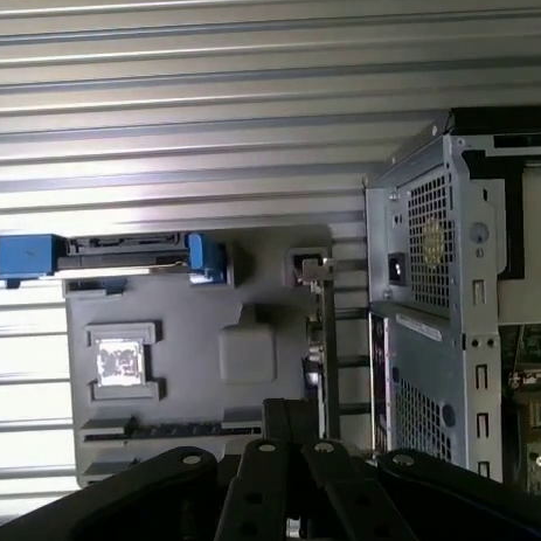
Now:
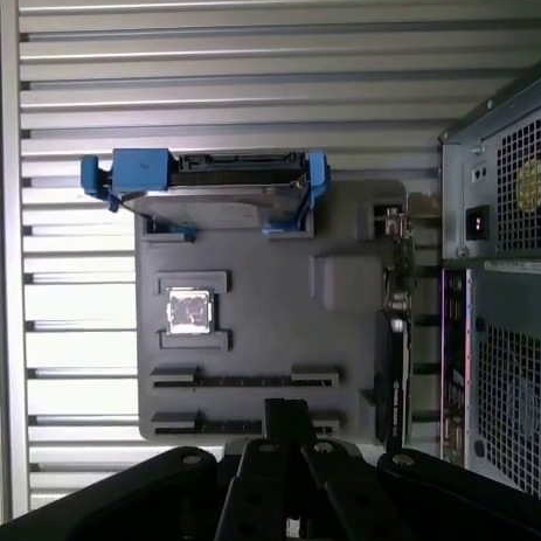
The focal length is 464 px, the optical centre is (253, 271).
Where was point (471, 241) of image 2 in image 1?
[393, 285]
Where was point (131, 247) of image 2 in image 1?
[62, 299]
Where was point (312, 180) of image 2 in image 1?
[191, 264]
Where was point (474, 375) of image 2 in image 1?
[393, 423]
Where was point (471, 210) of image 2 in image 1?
[391, 256]
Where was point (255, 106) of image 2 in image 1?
[179, 155]
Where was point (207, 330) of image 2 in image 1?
[138, 380]
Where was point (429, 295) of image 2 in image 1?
[360, 335]
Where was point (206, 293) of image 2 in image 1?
[135, 345]
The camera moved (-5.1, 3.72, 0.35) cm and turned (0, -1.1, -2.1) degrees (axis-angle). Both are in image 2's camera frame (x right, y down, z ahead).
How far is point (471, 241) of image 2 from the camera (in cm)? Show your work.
Same point in image 1: (393, 285)
Lens distortion: small
Without the rotation = (393, 285) rotated by (0, 1.1, 2.1) degrees = (402, 290)
Disparity in x = 402 - 471 = -69 px
Pixels from centre = 402 - 253 = 149 px
Depth = (focal length * move right - pixels from centre * move ahead) / disparity = (464 * (-5.1) - 149 * 0.35) / (-69) = (-2366.4 - 52.15) / (-69) = -2418.55 / (-69) = 35.1 cm
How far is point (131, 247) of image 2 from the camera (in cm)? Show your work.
Same point in image 1: (62, 299)
Lens distortion: small
Without the rotation = (62, 299) rotated by (0, 1.1, 2.1) degrees = (71, 292)
Disparity in x = 71 - 131 = -60 px
Pixels from centre = 71 - 253 = -182 px
Depth = (focal length * move right - pixels from centre * move ahead) / disparity = (464 * (-5.1) - (-182) * 0.35) / (-60) = (-2366.4 - (-63.7)) / (-60) = -2302.7 / (-60) = 38.4 cm
